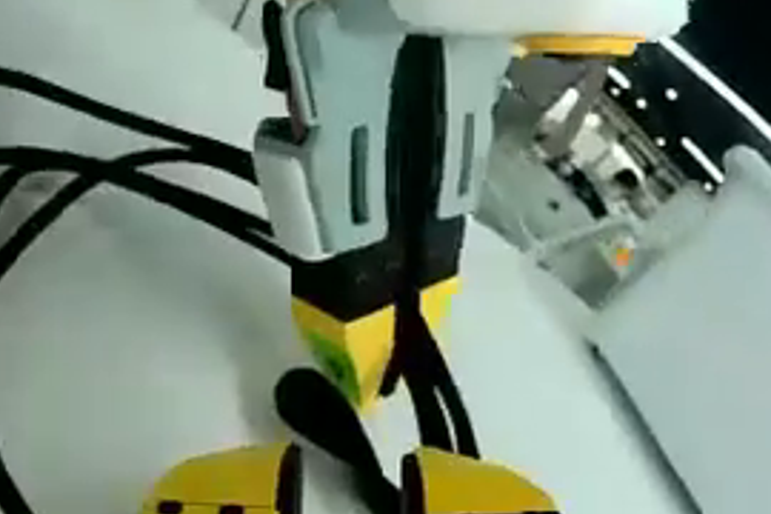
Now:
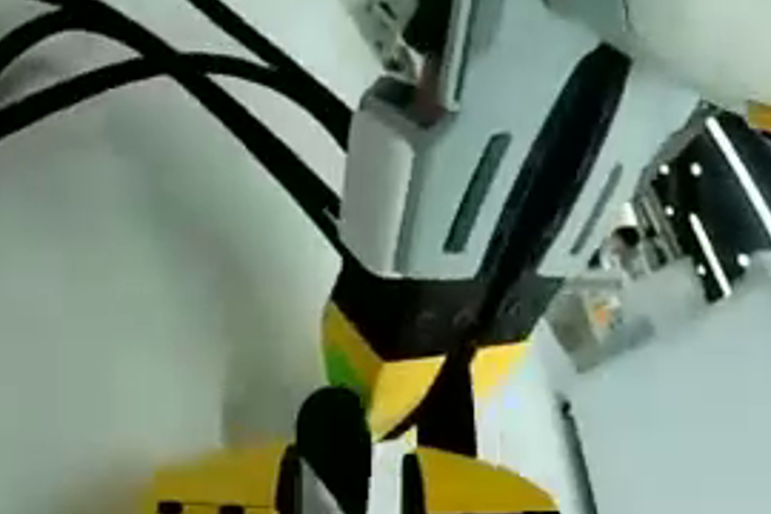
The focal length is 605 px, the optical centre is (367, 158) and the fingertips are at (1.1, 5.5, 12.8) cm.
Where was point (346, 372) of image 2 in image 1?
[321, 344]
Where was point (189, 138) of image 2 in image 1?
[151, 215]
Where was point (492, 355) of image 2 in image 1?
[434, 293]
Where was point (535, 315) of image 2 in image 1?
[455, 249]
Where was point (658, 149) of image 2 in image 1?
[496, 92]
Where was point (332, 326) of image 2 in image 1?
[299, 313]
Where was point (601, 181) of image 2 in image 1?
[459, 131]
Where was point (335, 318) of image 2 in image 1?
[299, 306]
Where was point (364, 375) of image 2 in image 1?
[334, 340]
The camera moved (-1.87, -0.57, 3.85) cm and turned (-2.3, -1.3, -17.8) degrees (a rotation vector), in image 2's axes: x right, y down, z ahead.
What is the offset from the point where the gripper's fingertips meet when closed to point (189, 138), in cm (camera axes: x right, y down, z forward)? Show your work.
Match in image 1: (151, 215)
Lens distortion: too large to triangulate
Depth ≈ 15.4 cm
Right of the camera ≈ -4.7 cm
Down from the camera ≈ -0.5 cm
Offset = (right, down, depth) − fingertips = (-4.7, -0.5, 15.4) − (1.1, 5.5, 12.8) = (-5.8, -6.0, 2.6) cm
Between the fingers? no
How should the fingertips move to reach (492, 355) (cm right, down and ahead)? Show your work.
Match in image 1: (434, 293)
Lens distortion: too large to triangulate
Depth ≈ 15.2 cm
Right of the camera ≈ 3.3 cm
Down from the camera ≈ 5.2 cm
Offset = (right, down, depth) − fingertips = (3.3, 5.2, 15.2) − (1.1, 5.5, 12.8) = (2.2, -0.3, 2.4) cm
Between the fingers? no
